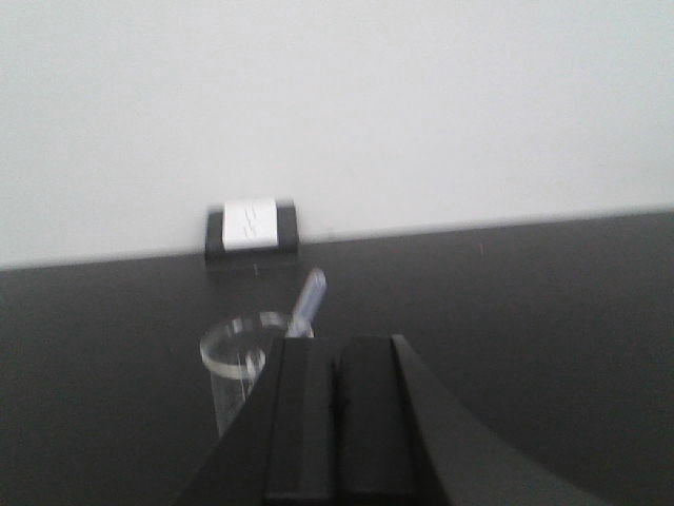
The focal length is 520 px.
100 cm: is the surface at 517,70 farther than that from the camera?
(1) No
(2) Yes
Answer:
1
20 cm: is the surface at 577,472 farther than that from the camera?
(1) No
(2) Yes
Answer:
2
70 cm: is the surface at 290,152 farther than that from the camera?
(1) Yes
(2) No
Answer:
1
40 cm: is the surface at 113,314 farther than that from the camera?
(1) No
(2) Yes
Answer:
2
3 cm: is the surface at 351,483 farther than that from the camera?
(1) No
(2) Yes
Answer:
2
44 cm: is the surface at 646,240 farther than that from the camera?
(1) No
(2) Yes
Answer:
2
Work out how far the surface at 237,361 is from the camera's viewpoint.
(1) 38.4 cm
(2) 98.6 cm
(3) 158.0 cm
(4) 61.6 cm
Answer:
1
